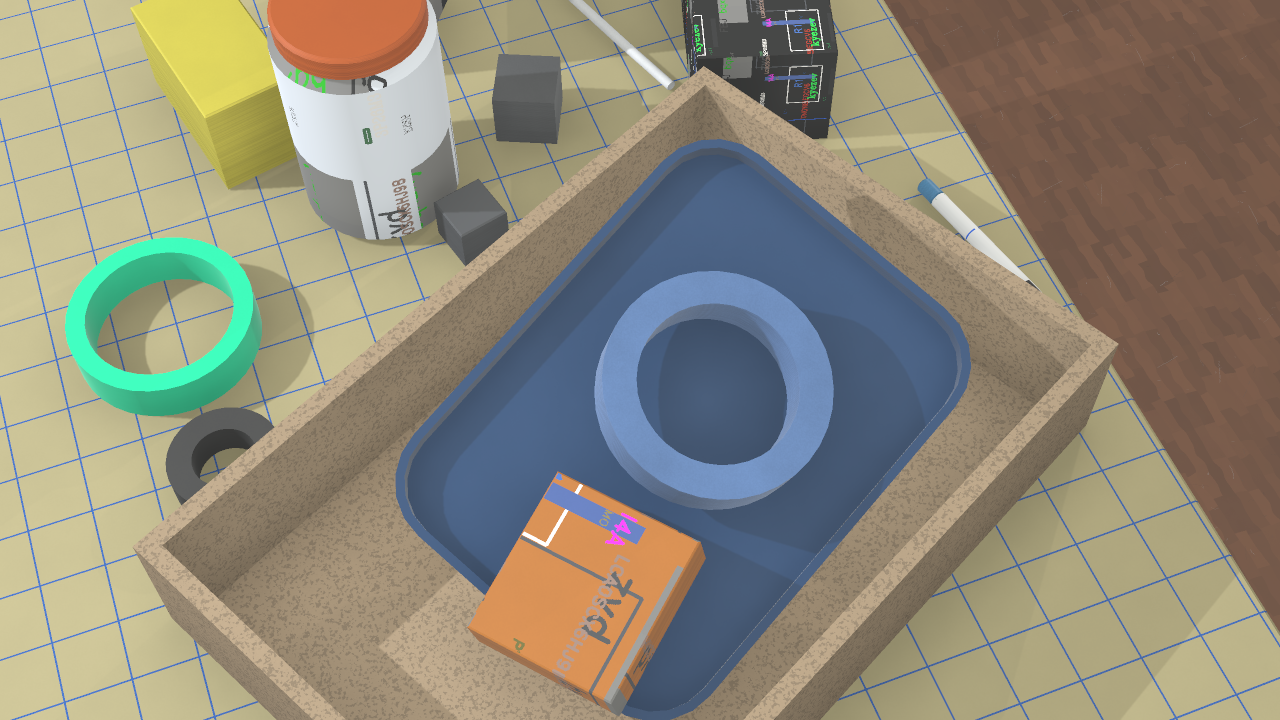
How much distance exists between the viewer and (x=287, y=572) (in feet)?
2.773

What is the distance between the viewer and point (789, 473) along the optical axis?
2.598ft

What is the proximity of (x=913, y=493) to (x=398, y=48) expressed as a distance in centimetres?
33.1

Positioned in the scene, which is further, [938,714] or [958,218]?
[958,218]

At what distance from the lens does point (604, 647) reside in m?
0.762

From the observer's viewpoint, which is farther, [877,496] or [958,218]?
[958,218]

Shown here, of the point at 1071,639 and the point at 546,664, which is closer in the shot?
the point at 546,664

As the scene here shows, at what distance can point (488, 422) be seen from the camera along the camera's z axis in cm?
82.7

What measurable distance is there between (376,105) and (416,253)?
11.3cm

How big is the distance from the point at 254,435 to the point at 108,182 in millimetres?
206

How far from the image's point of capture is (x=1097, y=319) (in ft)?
5.463

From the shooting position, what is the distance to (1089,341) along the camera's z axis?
828 mm

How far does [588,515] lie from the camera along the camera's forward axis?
0.786 m

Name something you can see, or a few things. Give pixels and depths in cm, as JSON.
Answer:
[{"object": "tray", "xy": [694, 403], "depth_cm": 83.0}]

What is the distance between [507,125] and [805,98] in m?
0.166

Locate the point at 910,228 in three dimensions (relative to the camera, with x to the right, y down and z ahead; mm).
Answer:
(134, -65, 869)

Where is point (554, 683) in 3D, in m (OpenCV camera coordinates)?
(-0.040, 0.150, 0.813)

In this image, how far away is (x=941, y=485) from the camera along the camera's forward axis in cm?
86.8
